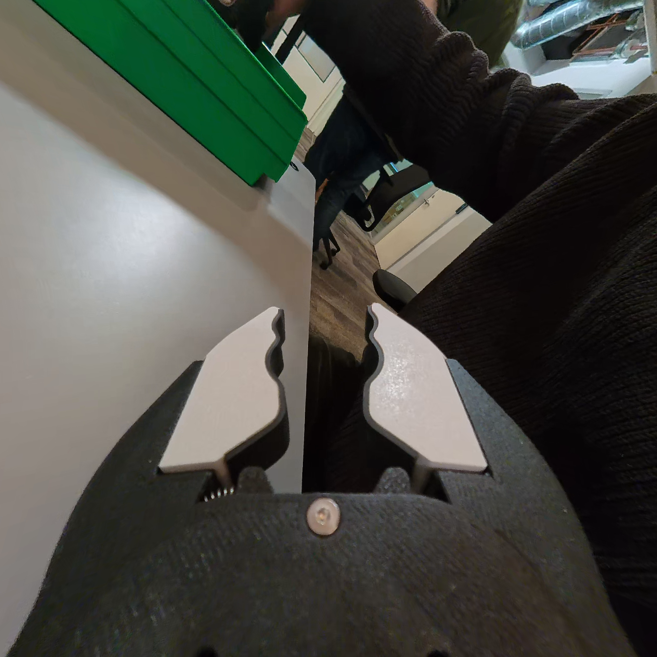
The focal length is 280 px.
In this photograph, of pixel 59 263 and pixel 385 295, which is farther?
pixel 385 295

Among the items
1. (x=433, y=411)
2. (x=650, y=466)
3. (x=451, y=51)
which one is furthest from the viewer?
(x=451, y=51)

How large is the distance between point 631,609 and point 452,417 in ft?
0.67

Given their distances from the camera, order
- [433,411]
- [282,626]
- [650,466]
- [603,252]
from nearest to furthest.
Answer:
[282,626] < [433,411] < [650,466] < [603,252]

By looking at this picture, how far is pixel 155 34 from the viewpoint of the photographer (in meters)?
0.25

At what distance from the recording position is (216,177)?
29.4 cm

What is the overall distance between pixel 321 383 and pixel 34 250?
0.27m

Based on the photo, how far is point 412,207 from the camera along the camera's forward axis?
376.2 centimetres

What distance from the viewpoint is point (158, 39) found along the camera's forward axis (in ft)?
0.81

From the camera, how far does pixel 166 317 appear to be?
6.24 inches

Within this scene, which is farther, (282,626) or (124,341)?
(124,341)

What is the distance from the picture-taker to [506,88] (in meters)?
0.32

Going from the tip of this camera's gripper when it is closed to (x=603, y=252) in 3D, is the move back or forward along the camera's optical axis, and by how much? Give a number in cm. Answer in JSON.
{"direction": "forward", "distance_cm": 5.9}

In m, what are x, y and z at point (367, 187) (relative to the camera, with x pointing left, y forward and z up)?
(-0.570, 4.043, 2.070)

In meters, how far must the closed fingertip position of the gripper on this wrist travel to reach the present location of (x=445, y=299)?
0.20

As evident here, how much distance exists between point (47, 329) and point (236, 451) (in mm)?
112

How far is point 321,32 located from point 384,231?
399.7 cm

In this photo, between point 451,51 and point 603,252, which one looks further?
point 451,51

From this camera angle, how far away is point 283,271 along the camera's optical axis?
28.6cm

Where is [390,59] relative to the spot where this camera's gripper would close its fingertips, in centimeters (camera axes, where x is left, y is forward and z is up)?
(-7.5, 18.6, 31.1)

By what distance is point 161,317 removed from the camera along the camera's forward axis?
0.16 meters

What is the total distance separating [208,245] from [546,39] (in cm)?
423.9

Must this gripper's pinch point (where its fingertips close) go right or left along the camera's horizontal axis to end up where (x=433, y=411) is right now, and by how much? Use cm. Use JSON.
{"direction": "right", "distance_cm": 2.9}

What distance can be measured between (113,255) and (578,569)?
8.39 inches

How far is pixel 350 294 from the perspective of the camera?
2.40 m

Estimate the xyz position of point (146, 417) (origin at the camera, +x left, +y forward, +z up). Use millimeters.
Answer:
(48, 73, -24)

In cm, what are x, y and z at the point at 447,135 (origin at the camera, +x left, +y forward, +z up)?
(-14.0, 32.6, 22.8)
